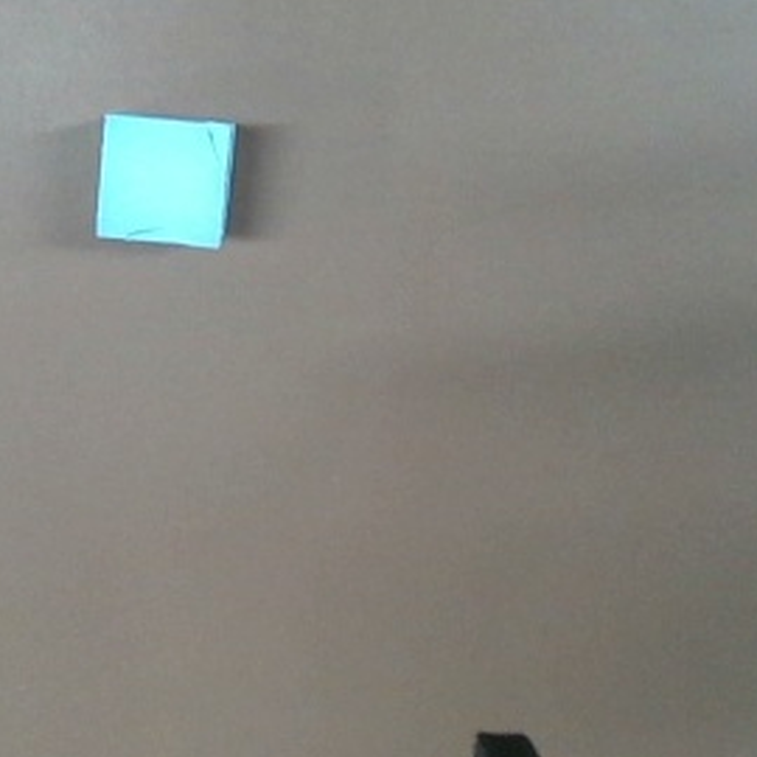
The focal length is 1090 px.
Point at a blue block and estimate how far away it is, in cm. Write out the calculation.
Pixel: (164, 180)
Edges: (97, 174), (234, 187)
Size in pixels = √((234 − 97)² + (187 − 174)²) = 138 px
Actual size ≈ 6.7 cm
Distance from the camera = focal length × actual size ÷ size in pixels = 1090 × 6.7 ÷ 138 = 52.9 cm
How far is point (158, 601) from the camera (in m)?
0.649
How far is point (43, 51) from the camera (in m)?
0.572
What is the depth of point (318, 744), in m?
0.669
